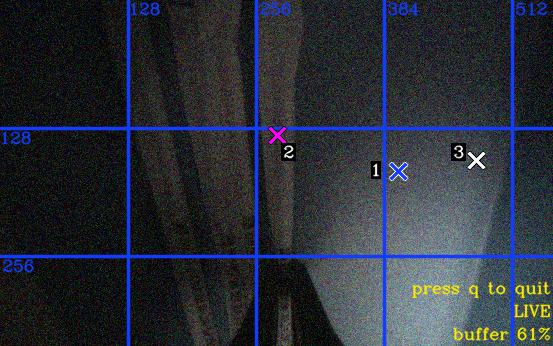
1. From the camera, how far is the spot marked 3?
Approximately 87 millimetres.
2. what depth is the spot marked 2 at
Approximately 74 millimetres.
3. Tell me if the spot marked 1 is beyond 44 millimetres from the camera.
Yes.
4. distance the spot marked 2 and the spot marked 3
Approximately 90 millimetres.
